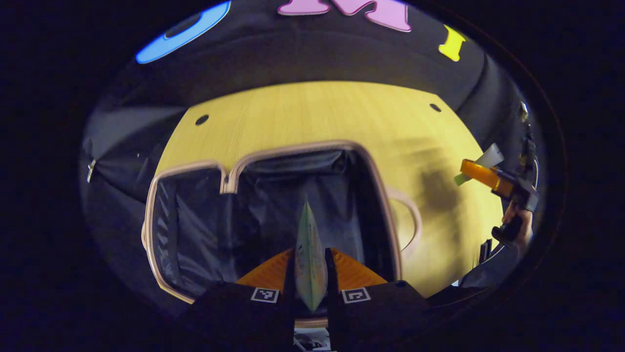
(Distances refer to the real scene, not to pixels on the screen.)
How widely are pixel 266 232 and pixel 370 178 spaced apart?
167 mm

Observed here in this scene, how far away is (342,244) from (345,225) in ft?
0.100

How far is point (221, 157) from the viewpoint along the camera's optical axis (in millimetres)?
286

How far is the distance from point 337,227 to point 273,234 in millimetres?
89

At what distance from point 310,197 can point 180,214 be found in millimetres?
238

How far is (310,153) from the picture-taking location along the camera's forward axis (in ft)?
0.713

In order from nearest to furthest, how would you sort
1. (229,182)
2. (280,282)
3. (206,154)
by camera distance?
1. (280,282)
2. (229,182)
3. (206,154)

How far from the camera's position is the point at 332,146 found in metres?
0.218

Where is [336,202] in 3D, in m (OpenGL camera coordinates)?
(0.036, -0.039, -0.224)

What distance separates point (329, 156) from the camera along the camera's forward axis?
22.3 cm

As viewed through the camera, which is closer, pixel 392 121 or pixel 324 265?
pixel 324 265

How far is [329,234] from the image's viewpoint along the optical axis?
202mm

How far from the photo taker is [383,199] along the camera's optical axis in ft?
0.610

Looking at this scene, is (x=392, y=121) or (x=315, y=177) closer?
(x=315, y=177)

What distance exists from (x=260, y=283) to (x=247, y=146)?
28.9 cm

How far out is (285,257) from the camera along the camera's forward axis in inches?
4.33

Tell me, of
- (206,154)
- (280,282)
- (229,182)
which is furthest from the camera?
(206,154)

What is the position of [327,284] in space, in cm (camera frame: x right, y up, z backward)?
(1.0, -7.4, -7.6)

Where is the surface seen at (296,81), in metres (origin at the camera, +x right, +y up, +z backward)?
(-0.050, 0.349, -0.406)

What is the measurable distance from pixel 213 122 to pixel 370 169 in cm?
40.9

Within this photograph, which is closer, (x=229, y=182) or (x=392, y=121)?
(x=229, y=182)

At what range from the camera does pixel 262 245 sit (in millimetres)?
186

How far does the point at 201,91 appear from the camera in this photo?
341mm
